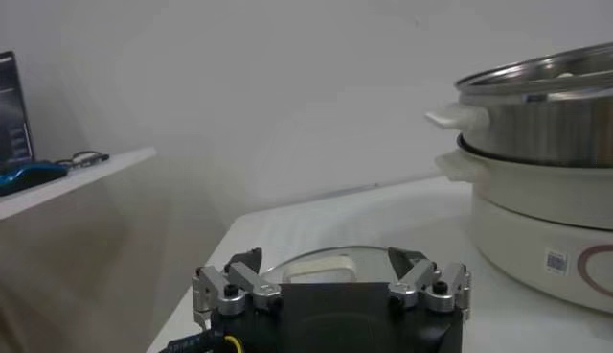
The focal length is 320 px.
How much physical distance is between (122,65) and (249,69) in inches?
11.92

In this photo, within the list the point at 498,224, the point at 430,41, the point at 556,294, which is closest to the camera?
the point at 556,294

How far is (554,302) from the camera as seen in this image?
0.31m

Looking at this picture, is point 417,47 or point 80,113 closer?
point 417,47

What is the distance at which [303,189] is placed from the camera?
0.77m

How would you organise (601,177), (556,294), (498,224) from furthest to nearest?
(498,224) → (556,294) → (601,177)

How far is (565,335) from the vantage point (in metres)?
0.28

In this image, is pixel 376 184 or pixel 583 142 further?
pixel 376 184

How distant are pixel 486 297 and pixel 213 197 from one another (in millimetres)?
635

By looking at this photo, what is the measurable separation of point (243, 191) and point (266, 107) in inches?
8.37

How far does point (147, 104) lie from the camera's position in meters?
0.75

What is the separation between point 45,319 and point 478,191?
1.27 meters

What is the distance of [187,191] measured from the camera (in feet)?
2.63

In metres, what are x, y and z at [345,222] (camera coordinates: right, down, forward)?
(0.074, 0.077, 0.611)

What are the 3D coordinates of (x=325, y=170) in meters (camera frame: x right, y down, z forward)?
(0.044, -0.027, 0.748)

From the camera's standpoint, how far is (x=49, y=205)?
2.816 ft

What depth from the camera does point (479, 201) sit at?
374mm

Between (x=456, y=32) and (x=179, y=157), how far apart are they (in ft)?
2.22

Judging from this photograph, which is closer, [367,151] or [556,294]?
[556,294]

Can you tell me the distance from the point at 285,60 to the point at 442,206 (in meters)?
0.44

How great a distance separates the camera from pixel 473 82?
1.393ft

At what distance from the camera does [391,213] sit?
23.60 inches

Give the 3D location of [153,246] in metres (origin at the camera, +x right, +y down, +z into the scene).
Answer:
(-0.419, 0.176, 0.862)
